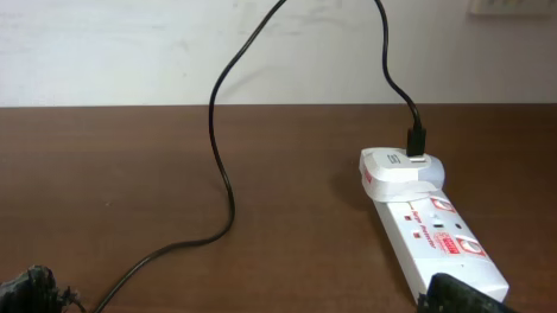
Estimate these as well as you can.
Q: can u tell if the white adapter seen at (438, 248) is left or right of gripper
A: Right, judging by the image.
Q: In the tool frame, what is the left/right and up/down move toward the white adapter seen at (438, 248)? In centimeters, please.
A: Move the gripper 15.3 cm right and 12.6 cm down.
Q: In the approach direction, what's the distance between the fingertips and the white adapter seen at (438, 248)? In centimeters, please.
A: Close to 17.1 cm.
